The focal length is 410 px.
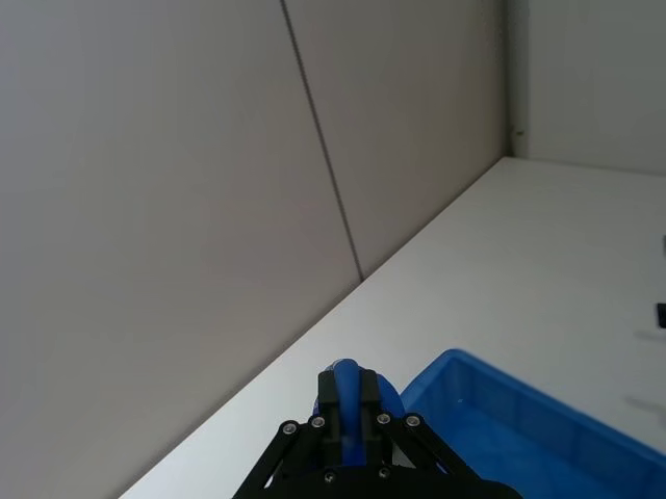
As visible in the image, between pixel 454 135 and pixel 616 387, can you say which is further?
pixel 454 135

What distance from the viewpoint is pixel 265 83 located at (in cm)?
42.3

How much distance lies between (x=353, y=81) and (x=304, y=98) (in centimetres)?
8.0

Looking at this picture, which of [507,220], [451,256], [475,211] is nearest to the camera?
[451,256]

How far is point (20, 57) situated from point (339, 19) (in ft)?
1.040

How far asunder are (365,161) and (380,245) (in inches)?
5.29

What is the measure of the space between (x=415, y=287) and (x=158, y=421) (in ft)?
1.142

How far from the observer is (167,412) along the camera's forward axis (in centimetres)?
43.0

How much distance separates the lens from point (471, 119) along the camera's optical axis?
2.327 ft

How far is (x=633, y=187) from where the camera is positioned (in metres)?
0.630

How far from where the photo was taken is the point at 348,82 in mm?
499

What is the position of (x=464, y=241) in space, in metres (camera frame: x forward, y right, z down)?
(0.621, 0.197, -0.003)

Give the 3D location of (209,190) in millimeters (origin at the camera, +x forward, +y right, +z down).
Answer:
(409, -125, -53)

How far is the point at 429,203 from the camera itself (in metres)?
0.682

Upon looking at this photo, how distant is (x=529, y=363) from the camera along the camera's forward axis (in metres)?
0.428

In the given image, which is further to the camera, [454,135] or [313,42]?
[454,135]

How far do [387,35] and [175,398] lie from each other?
0.502 metres

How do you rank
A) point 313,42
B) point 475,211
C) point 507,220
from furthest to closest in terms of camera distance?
point 475,211
point 507,220
point 313,42

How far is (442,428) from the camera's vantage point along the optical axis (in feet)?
1.269

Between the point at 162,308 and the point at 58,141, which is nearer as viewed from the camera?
the point at 58,141

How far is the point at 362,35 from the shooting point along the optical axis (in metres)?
0.496

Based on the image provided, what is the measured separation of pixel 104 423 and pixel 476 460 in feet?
1.134

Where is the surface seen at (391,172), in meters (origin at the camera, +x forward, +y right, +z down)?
(0.596, 0.083, -0.104)
